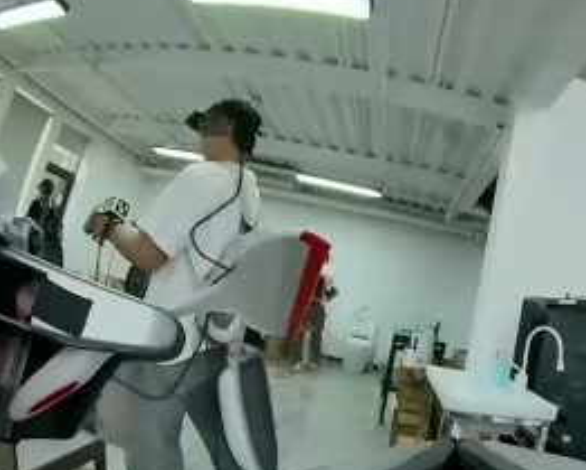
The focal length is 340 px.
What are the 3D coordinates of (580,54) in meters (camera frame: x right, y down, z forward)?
(1.384, -1.063, 1.274)

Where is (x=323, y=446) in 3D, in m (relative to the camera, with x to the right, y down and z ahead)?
(0.104, 1.494, 2.243)

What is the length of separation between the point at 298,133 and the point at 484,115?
2.426 meters

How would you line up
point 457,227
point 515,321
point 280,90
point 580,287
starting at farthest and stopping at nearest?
point 457,227, point 280,90, point 580,287, point 515,321

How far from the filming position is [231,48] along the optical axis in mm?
3001

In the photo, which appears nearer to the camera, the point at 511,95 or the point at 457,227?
the point at 511,95

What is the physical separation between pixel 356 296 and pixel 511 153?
11.242ft

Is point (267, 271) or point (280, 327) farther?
point (280, 327)

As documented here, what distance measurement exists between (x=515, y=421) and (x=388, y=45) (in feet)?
8.185

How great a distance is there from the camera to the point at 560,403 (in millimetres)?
1219

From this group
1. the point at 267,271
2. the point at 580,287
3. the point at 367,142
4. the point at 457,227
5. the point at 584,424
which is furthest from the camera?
the point at 457,227

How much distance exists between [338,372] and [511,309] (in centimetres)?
347.7

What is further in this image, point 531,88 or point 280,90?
point 280,90

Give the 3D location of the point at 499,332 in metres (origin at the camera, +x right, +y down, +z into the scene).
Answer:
(1.122, 0.553, 1.606)

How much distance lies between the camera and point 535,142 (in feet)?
5.840

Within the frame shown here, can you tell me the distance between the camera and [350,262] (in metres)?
5.003

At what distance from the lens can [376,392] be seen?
12.384 ft

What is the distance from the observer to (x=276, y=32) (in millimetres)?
2627

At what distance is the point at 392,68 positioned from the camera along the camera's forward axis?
8.257 ft

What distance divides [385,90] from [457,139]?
1047mm

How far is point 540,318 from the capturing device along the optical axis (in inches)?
62.81

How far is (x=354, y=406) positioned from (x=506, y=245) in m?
2.393

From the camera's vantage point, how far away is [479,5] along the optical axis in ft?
5.299
